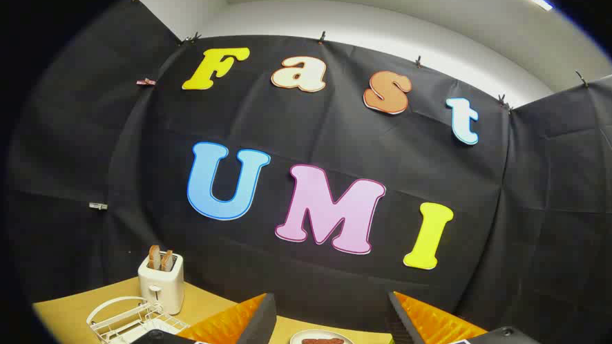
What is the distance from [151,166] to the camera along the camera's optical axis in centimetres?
83.9

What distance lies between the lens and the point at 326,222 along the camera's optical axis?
0.765 m

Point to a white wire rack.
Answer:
[126,324]

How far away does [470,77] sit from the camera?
3.000ft

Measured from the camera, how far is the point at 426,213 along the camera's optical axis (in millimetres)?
756

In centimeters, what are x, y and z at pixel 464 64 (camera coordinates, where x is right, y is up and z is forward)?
(86.9, 78.1, 93.7)

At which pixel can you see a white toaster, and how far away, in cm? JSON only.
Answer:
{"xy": [161, 282], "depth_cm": 44.8}

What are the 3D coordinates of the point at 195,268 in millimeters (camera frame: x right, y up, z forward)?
(-459, -416, 754)

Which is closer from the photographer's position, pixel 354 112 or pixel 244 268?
pixel 244 268

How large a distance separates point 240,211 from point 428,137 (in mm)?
796

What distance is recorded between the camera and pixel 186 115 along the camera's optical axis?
0.870 meters

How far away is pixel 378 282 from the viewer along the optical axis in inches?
28.00

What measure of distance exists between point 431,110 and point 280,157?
67.0 centimetres

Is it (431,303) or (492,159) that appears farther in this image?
(492,159)

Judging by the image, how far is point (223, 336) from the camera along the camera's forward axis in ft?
0.241

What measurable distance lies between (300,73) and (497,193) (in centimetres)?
106.3

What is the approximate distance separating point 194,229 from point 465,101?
4.447 feet

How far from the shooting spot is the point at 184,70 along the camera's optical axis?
3.032ft
